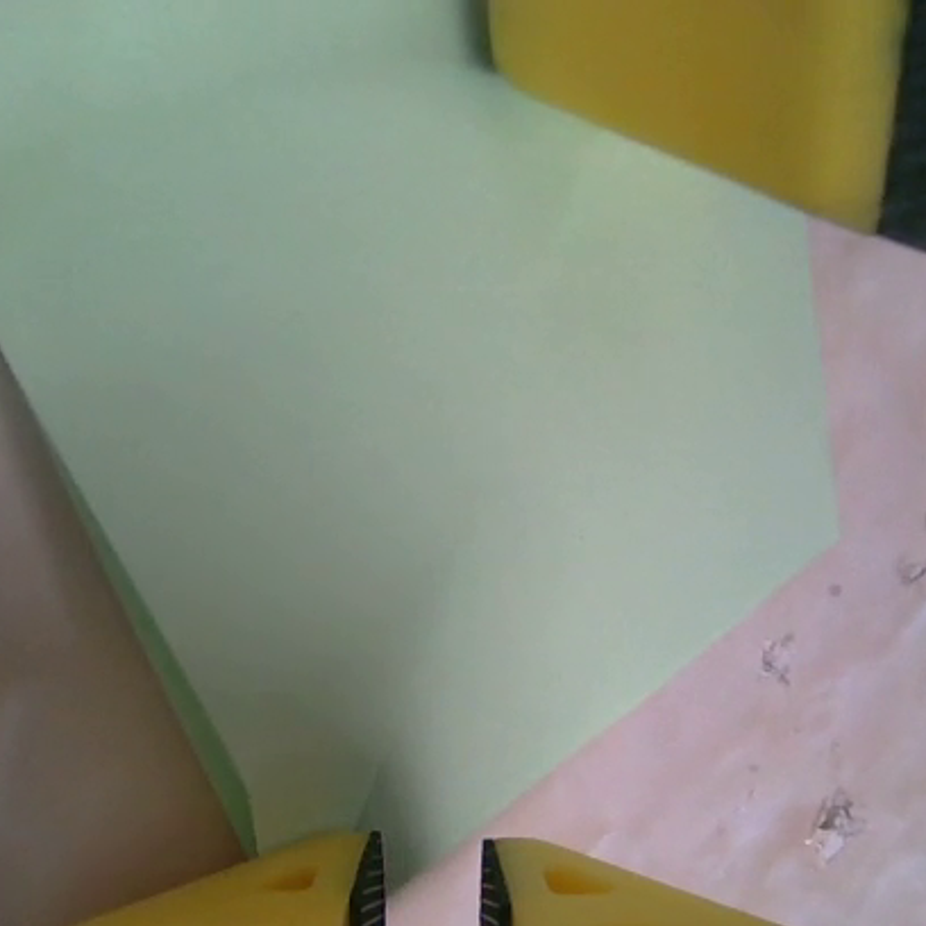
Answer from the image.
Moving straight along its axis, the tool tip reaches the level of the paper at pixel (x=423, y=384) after 1.7 cm.
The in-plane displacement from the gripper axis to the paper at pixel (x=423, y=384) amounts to 0.1 cm left and 4.8 cm up.
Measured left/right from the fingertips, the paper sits 0.1 cm left.
